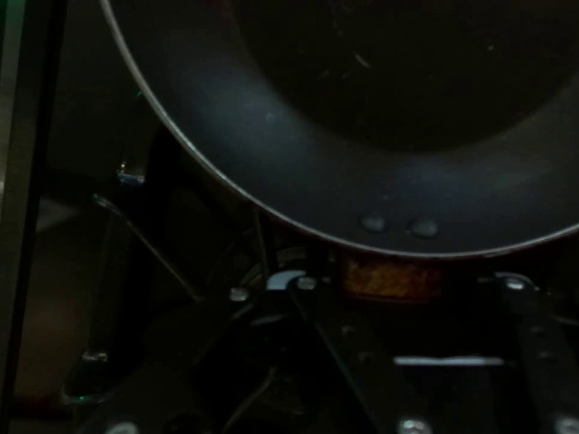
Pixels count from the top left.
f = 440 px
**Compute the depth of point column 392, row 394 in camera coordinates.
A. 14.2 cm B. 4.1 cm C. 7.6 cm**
C.

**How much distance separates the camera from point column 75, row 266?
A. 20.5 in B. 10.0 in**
B.

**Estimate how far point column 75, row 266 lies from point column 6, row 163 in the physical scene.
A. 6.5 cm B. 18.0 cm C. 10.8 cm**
A.

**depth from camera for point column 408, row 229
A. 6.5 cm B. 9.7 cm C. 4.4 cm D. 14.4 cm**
D.

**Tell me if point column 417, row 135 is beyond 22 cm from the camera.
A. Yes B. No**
B.

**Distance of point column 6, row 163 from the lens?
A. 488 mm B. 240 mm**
B.

